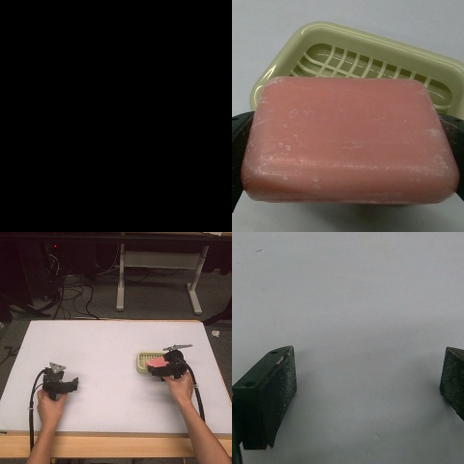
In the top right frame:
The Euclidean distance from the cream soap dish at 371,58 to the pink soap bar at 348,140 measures 9.2 cm.
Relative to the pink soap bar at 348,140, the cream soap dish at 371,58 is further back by 7.6 cm.
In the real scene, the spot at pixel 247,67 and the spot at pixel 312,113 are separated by 13.1 cm, point to point.
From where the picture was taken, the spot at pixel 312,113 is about 7.6 cm away.
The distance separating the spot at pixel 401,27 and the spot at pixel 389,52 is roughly 6.2 cm.
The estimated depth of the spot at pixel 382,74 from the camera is 15.1 cm.
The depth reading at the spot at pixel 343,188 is 6.4 cm.
